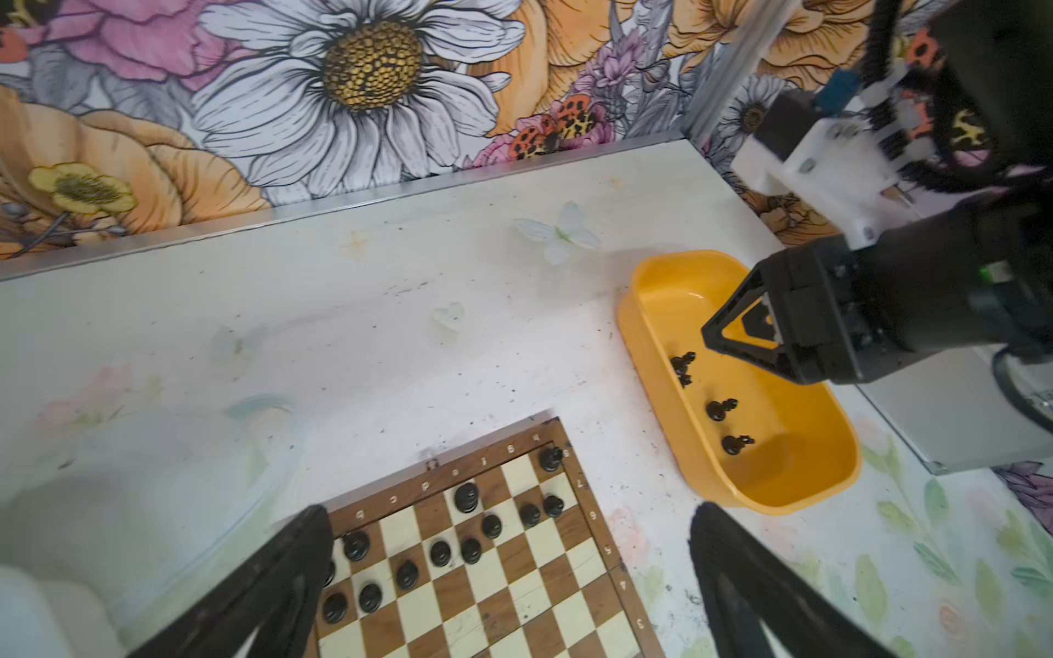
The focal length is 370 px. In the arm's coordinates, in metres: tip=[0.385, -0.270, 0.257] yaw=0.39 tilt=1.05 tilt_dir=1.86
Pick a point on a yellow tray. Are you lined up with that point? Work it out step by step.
Yellow tray: at (798, 464)
Spot straight below the gripper: (458, 560)
Error right in the image ≈ 0.338 m
Error up in the image ≈ 0.074 m
Image right, in the arm's axes = (cos(yaw), sin(yaw)) = (cos(0.39), sin(0.39)) = (0.925, 0.380)
Image up, in the arm's axes = (-sin(yaw), cos(yaw)) = (-0.380, 0.925)
Move = error right × image right + error up × image up = 0.338 × (0.925, 0.380) + 0.074 × (-0.380, 0.925) = (0.285, 0.197) m
Target = tip + move = (0.385, -0.270) + (0.285, 0.197) = (0.670, -0.073) m
Length of the move = √(0.285² + 0.197²) = 0.346 m
Lined up (within 0.02 m)? 0.346 ≥ 0.02, so no
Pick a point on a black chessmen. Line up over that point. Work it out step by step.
Black chessmen: at (466, 497)
Spot straight below the gripper: (458, 560)
Error right in the image ≈ 0.003 m
Error up in the image ≈ 0.041 m
Image right, in the arm's axes = (cos(yaw), sin(yaw)) = (cos(0.39), sin(0.39)) = (0.925, 0.380)
Image up, in the arm's axes = (-sin(yaw), cos(yaw)) = (-0.380, 0.925)
Move = error right × image right + error up × image up = 0.003 × (0.925, 0.380) + 0.041 × (-0.380, 0.925) = (-0.013, 0.039) m
Target = tip + move = (0.385, -0.270) + (-0.013, 0.039) = (0.372, -0.231) m
Length of the move = √((-0.013)² + 0.039²) = 0.041 m
Lined up to begin with (within 0.02 m)? 0.041 ≥ 0.02, so no
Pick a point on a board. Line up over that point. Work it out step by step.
Board: at (546, 599)
Spot straight below the gripper: (458, 560)
Error right in the image ≈ 0.068 m
Error up in the image ≈ -0.024 m
Image right, in the arm's axes = (cos(yaw), sin(yaw)) = (cos(0.39), sin(0.39)) = (0.925, 0.380)
Image up, in the arm's axes = (-sin(yaw), cos(yaw)) = (-0.380, 0.925)
Move = error right × image right + error up × image up = 0.068 × (0.925, 0.380) + (-0.024) × (-0.380, 0.925) = (0.072, 0.004) m
Target = tip + move = (0.385, -0.270) + (0.072, 0.004) = (0.457, -0.266) m
Length of the move = √(0.072² + 0.004²) = 0.072 m
Lined up to begin with (within 0.02 m)? 0.072 ≥ 0.02, so no
